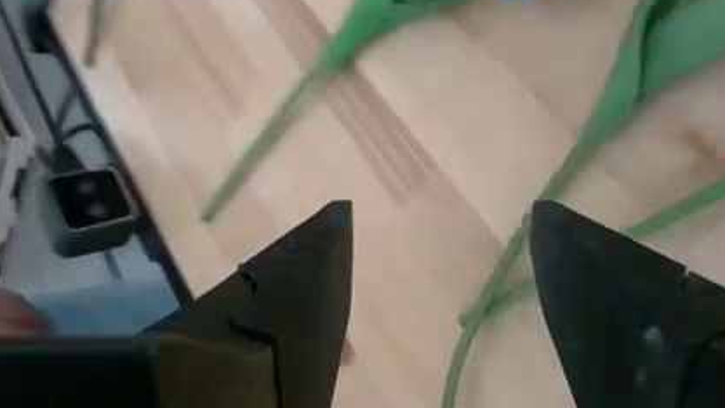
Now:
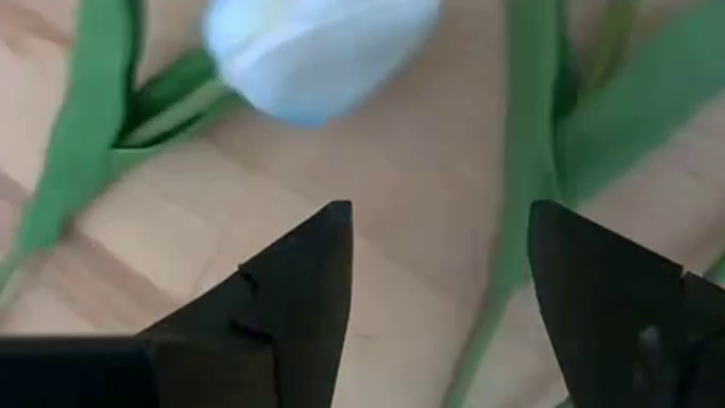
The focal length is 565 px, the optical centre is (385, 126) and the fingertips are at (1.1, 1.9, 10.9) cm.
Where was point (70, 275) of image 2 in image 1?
[341, 96]
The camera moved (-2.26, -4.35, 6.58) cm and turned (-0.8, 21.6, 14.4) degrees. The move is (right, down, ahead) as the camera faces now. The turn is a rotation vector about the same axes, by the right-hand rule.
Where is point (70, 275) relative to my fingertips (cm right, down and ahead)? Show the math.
Same point in image 1: (341, 96)
Lens distortion: small
Corrected for the turn = (341, 96) rotated by (0.8, -21.6, -14.4) degrees = (103, 126)
Disparity in y = 126 - 275 = -149 px
Pixels from centre = 126 - 126 = 0 px
Depth = (focal length · move down - pixels from centre · move ahead) / disparity = (565 · (-4.35) - 0 · 6.58) / (-149) = (-2457.75 - 0) / (-149) = -2457.75 / (-149) = 16.5 cm
Right of the camera = (x - centre x) · depth / focal length = (70 - 385) · 16.5 / 565 = -9.2 cm
Down from the camera = (y - centre y) · depth / focal length = (275 - 126) · 16.5 / 565 = 4.4 cm
From the fingertips = (right, down, depth) - fingertips = (-9.2, 4.4, 16.5) - (1.1, 1.9, 10.9) = (-10.3, 2.5, 5.6) cm
Between the fingers? no
